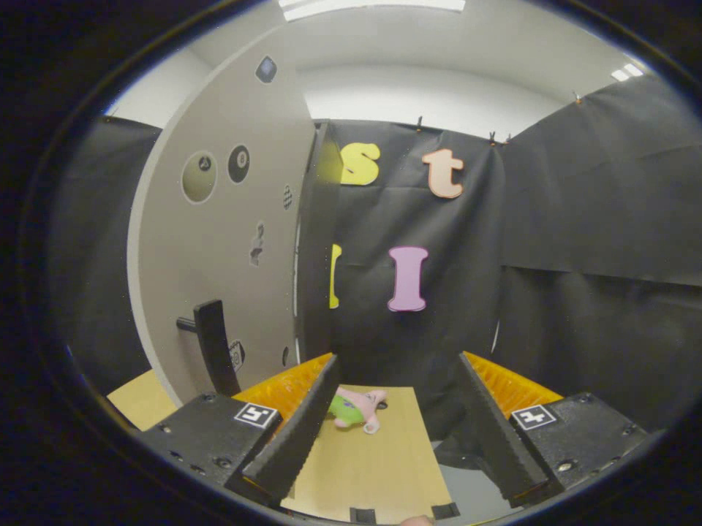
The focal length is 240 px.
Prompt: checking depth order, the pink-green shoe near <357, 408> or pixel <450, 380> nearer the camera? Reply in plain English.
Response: The pink-green shoe near <357, 408> is closest.

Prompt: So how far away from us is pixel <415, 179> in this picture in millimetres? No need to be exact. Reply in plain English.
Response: It's 960 mm away.

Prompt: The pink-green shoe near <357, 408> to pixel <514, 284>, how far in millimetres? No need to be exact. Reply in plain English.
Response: That's roughly 813 mm.

